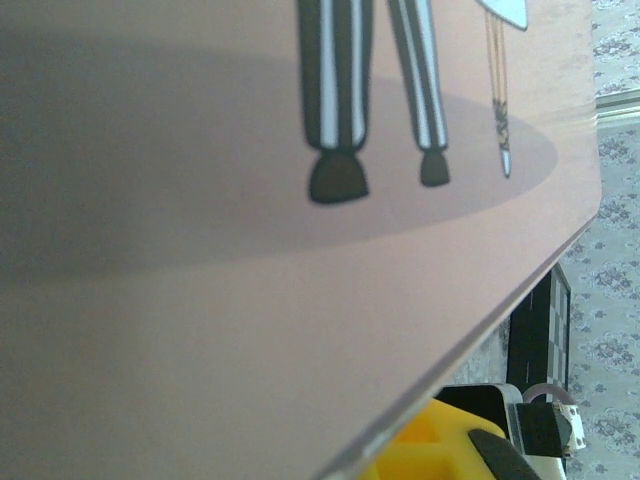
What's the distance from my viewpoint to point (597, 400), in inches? Approximately 23.9 in.
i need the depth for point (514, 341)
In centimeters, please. Approximately 44.4 cm.
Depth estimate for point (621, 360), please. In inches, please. Approximately 23.7 in.
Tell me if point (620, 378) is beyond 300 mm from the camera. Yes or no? Yes.
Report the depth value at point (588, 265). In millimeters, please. Approximately 661 mm.
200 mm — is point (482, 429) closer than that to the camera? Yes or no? Yes.
